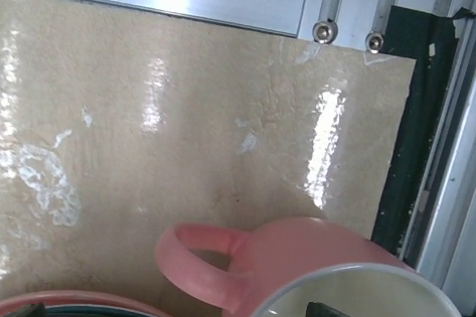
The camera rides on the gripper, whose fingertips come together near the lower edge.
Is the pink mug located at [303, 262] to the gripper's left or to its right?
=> right
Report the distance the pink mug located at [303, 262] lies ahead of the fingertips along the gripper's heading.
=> around 0.7 inches
